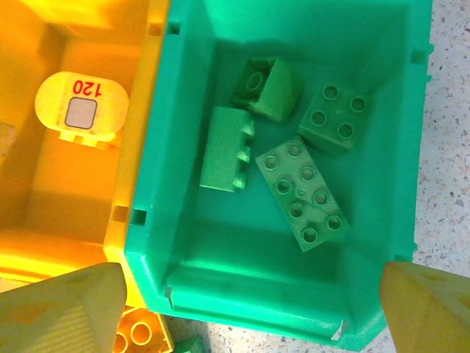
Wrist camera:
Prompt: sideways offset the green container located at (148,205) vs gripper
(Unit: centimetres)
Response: 4.5 centimetres left

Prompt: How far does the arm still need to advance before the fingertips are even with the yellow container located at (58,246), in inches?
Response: About 3.2 inches

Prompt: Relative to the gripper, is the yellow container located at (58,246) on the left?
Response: Yes

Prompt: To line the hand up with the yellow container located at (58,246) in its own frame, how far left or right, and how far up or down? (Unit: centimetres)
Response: 11.6 centimetres left, 6.1 centimetres down

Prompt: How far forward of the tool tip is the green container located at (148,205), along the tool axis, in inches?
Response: About 1.9 inches

